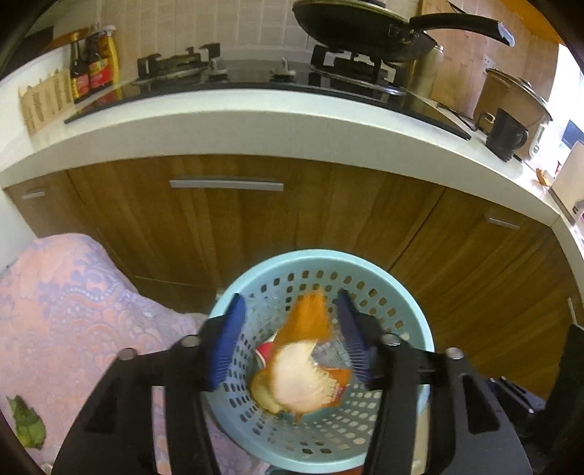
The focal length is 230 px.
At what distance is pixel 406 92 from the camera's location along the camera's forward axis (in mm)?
387

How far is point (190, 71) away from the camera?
319mm

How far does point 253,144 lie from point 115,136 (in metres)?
0.172

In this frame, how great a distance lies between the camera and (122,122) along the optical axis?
0.169m

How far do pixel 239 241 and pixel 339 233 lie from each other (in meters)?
0.158

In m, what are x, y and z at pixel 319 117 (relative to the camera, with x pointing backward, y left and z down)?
(-0.185, -0.026, -0.115)

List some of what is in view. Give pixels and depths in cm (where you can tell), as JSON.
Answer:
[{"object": "white counter", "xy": [255, 121], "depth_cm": 18.8}, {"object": "light blue perforated basket", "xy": [397, 299], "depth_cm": 27.1}, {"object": "green leaf", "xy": [27, 425]}, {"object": "pink patterned cloth", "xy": [54, 311]}]

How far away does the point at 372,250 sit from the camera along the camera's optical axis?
0.372m

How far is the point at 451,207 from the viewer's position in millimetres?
285

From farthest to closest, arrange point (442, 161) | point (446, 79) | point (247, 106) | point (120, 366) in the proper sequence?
1. point (446, 79)
2. point (442, 161)
3. point (247, 106)
4. point (120, 366)

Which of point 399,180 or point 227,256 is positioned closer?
point 399,180

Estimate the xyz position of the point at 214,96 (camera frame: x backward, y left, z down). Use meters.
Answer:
(-0.207, 0.089, -0.166)

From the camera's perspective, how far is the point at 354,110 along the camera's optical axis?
0.210 meters

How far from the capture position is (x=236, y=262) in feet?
1.320

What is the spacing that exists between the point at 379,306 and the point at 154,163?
0.360m

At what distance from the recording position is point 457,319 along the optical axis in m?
0.710

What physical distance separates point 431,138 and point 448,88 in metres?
0.640

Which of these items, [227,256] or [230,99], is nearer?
[230,99]
